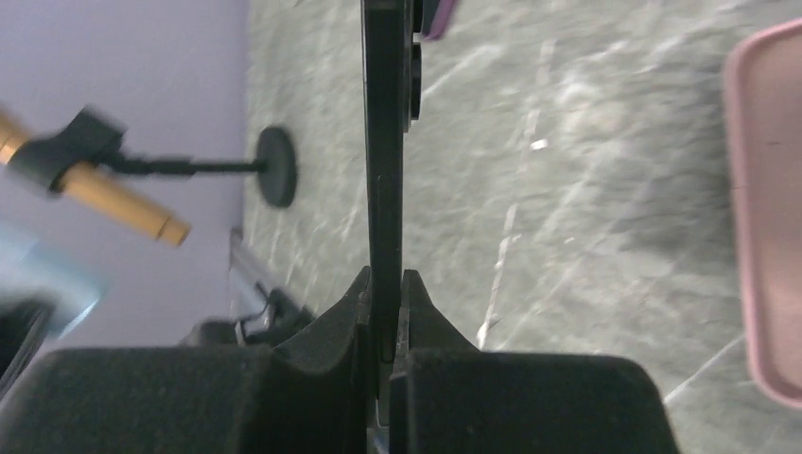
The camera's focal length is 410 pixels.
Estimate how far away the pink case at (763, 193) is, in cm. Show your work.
Actual size ≈ 14.8 cm
Edge pixels: (763, 31), (763, 390)
Size in pixels = 390 - 31 = 359 px
Distance from the camera = focal length * actual size / size in pixels = 410 * 14.8 / 359 = 16.9 cm
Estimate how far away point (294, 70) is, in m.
0.490
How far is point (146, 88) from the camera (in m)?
0.569
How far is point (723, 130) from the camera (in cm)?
18.1
